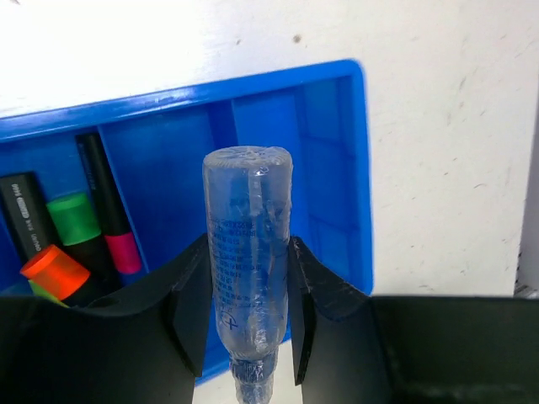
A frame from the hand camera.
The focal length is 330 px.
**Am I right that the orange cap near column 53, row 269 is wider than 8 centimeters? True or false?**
False

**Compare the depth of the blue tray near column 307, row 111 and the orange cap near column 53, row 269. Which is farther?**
Farther: the blue tray

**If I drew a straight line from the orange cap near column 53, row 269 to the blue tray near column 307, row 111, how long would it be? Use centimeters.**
Approximately 22.6 centimeters.

